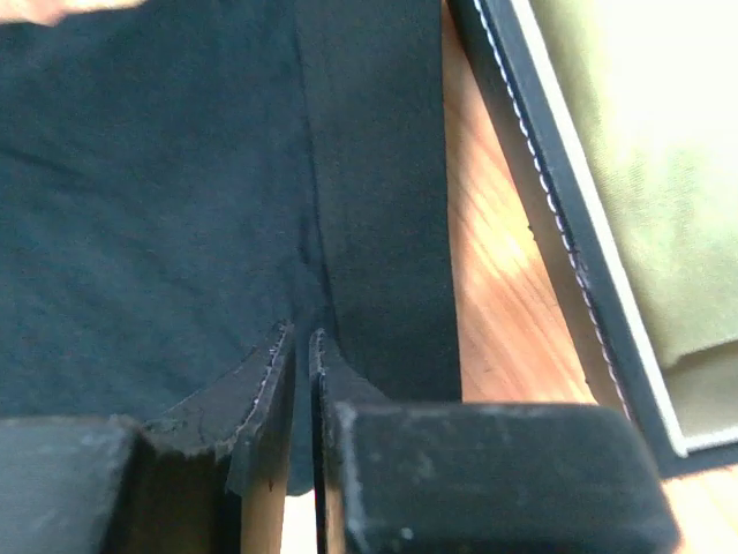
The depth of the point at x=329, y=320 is 16.6 centimetres.
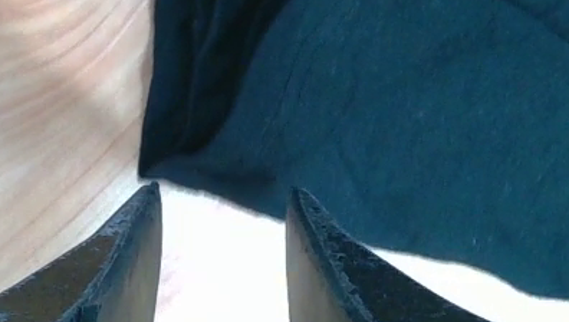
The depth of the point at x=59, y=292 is 8.4 centimetres.
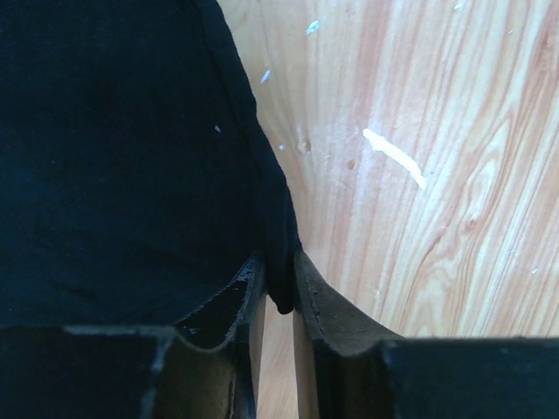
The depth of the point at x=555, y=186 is 14.8 centimetres.
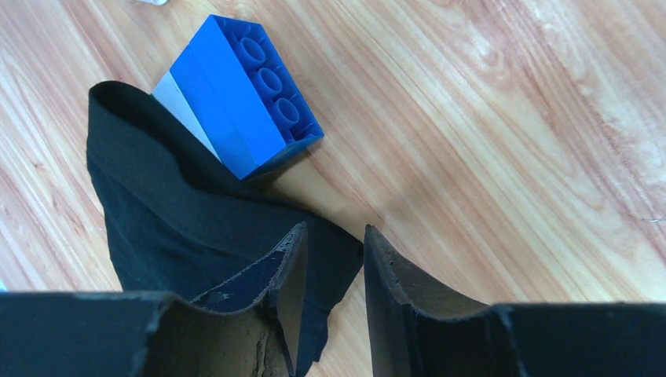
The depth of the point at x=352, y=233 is 17.6 centimetres.
